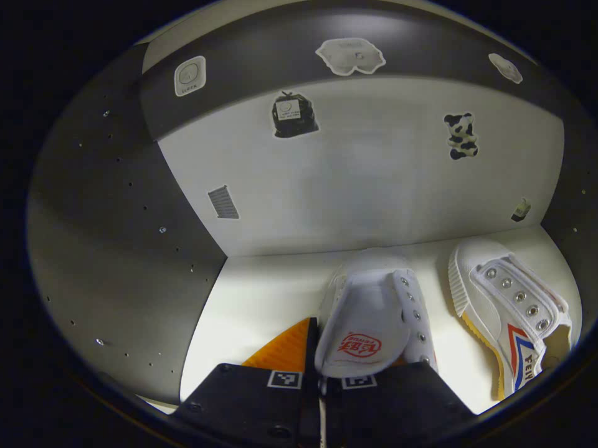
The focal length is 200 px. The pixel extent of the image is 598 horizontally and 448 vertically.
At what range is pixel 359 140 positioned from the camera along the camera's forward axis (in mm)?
140

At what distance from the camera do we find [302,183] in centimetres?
17.9

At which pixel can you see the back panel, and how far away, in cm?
(359,180), 16.5 cm

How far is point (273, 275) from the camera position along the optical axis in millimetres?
235

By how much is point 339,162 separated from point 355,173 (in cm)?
1.9

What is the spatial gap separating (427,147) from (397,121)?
0.035m

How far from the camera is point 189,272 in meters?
0.200

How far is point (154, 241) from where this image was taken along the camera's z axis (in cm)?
16.1

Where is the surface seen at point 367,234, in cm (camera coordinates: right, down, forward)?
(7.4, 1.3, 20.7)

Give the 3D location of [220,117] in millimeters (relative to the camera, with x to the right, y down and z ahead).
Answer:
(-73, -106, 143)

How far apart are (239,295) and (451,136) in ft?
0.942

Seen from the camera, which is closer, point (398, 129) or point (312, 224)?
point (398, 129)

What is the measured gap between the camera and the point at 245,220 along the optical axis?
0.738ft

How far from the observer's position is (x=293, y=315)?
18.1 centimetres

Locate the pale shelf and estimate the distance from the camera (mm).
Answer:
(260,298), 210 mm

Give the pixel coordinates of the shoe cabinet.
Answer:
(129, 262)

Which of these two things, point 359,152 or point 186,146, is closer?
point 359,152

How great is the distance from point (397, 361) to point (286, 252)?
7.76 inches

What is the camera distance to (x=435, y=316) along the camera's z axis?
13.2 cm

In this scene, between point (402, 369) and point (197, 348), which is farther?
point (197, 348)
